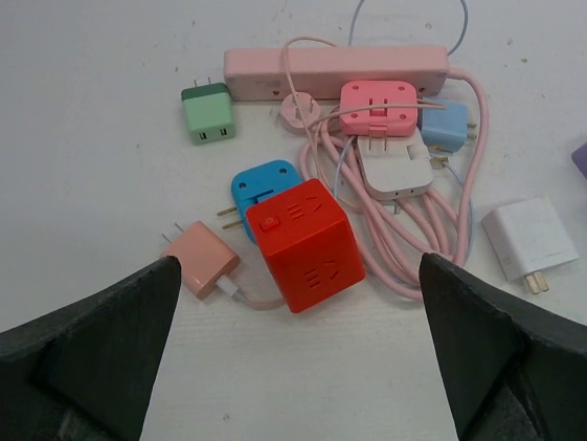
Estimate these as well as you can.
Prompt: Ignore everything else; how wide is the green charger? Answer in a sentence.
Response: I'd put it at 3.9 cm.

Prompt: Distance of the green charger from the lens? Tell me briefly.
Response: About 35.3 cm.

